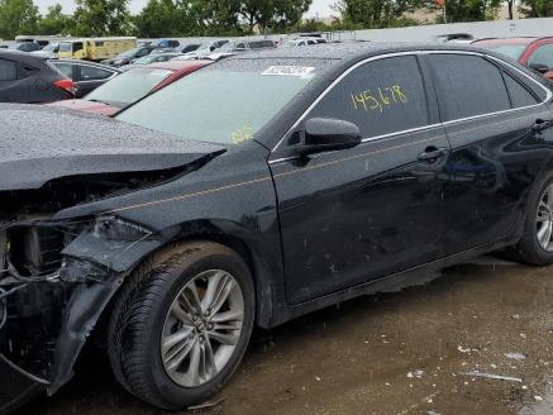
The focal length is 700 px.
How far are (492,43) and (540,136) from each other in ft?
20.5

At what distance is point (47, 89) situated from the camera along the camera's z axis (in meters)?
9.14

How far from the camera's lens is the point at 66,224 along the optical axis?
2994 millimetres

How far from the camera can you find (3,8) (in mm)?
72470

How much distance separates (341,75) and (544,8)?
46.8 meters

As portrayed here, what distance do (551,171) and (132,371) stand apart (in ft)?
11.4

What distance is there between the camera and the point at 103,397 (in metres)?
3.45

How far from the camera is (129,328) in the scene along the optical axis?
3.03 meters

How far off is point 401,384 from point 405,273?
0.81 meters

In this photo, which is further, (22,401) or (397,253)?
(397,253)

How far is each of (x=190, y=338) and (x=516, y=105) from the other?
3014mm

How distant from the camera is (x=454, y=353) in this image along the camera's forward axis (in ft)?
12.9

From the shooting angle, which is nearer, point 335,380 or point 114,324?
point 114,324

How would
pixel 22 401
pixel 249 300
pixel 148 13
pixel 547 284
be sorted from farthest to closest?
1. pixel 148 13
2. pixel 547 284
3. pixel 249 300
4. pixel 22 401

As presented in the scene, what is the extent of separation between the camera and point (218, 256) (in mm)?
3251

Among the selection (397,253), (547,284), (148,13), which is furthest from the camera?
(148,13)

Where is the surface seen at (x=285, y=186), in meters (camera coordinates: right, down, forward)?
(0.04, -0.11, 3.55)

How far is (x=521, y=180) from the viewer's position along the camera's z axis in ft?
15.9

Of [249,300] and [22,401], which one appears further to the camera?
[249,300]

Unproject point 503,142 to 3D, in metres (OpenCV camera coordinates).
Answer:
(1.51, -0.44, 4.69)

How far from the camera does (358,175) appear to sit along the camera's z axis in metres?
3.85

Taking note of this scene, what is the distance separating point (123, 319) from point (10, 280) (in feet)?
1.65

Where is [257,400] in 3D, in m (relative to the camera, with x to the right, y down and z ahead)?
(-0.09, 0.93, 3.42)
